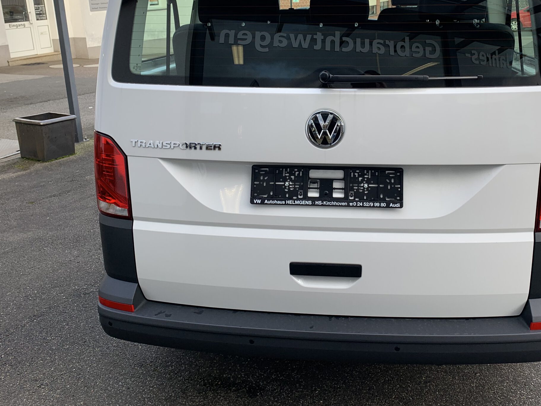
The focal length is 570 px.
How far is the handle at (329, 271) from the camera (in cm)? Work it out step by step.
Endpoints: (289, 268), (361, 271)
True span ~ 25.4 cm
Span in pixels = sqrt((361 - 289)**2 + (271 - 268)**2) = 72 px
Distance from the camera = focal length * true span / span in pixels = 570 * 25.4 / 72 = 201.1 cm
